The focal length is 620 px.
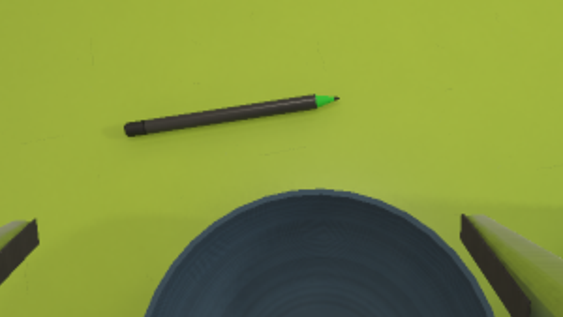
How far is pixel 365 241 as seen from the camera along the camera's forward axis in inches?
12.42

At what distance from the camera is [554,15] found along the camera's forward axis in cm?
37.8

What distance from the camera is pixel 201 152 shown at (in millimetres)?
375

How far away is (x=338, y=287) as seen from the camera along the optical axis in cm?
32.6

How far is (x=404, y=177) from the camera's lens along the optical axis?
350 mm

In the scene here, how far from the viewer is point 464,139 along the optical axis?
35.4cm

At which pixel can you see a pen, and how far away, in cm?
(226, 115), 37.3 cm

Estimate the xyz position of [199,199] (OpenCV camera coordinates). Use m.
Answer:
(-0.047, 0.024, 0.362)

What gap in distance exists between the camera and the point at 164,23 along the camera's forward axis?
41.8 centimetres

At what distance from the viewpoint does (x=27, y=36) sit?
43.0 centimetres
